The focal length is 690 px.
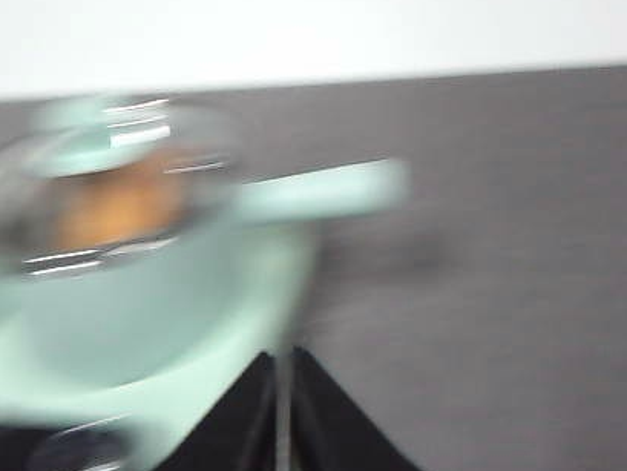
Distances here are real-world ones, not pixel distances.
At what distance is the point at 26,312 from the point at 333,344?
193 mm

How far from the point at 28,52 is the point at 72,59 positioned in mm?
59

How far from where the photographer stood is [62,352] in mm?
367

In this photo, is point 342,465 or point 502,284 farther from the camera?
point 502,284

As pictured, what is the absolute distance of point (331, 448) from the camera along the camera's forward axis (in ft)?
0.288

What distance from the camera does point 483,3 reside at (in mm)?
698

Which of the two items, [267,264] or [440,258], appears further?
[440,258]

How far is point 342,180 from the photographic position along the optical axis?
0.394 meters

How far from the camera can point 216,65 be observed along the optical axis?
79.2 cm

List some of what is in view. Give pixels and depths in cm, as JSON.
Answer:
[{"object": "small steamer", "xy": [132, 287], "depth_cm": 34.6}, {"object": "orange-brown potato", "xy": [117, 206], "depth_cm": 37.6}]

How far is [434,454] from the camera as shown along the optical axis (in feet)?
1.259

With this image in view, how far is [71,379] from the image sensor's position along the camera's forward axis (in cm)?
37.8

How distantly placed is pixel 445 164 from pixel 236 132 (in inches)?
8.77

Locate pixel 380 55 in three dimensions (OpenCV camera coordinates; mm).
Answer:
(73, -195, 749)

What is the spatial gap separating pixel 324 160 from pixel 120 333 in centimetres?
32.7

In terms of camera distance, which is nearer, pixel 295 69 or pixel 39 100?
pixel 295 69

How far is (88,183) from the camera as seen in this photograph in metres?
0.374

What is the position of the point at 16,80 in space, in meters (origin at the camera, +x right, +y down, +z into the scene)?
(-0.377, -0.196, 0.854)
